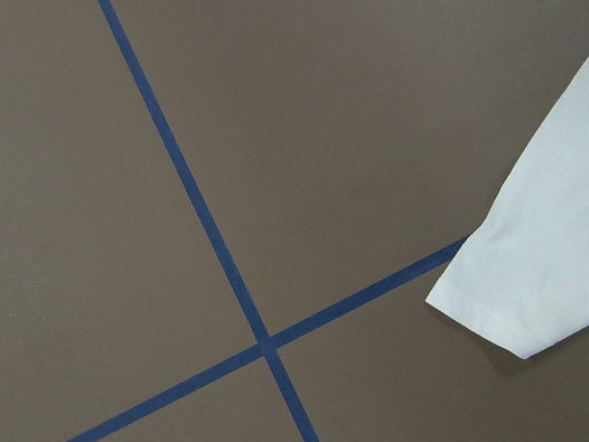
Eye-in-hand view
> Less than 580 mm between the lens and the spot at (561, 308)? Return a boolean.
True
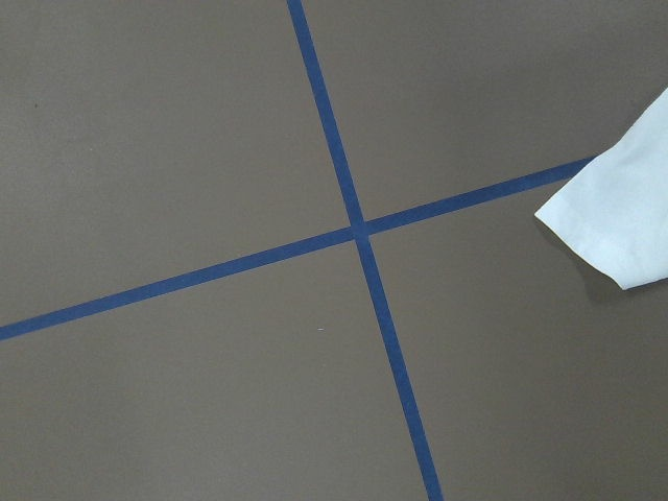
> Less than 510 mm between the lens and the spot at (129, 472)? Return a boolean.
True
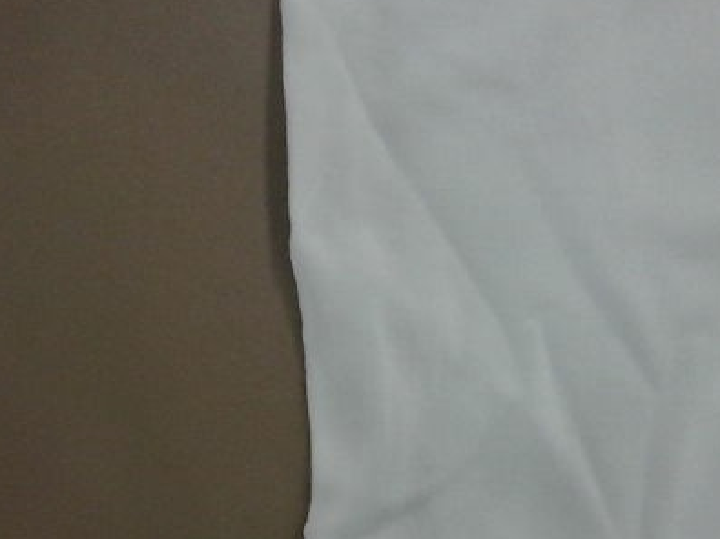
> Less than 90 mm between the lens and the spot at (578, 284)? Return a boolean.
False
